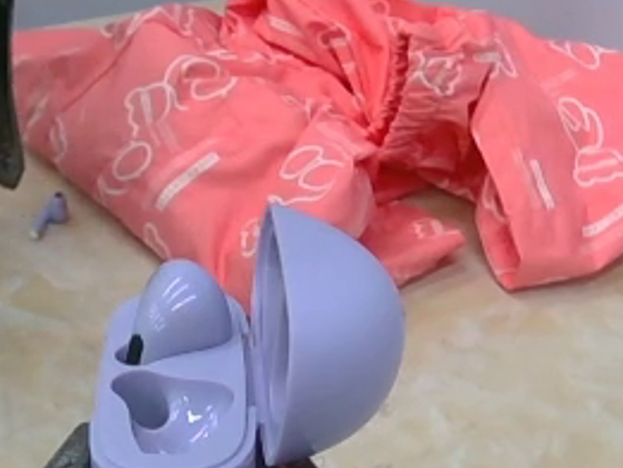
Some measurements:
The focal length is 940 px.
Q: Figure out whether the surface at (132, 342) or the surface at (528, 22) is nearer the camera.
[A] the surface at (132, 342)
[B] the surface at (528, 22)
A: [A]
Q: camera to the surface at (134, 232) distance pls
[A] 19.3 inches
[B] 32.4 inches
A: [A]
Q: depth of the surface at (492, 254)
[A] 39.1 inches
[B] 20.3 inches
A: [B]
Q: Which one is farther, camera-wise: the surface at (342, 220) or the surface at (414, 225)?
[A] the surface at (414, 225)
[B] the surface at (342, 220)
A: [A]
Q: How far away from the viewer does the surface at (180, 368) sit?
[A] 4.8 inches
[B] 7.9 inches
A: [A]
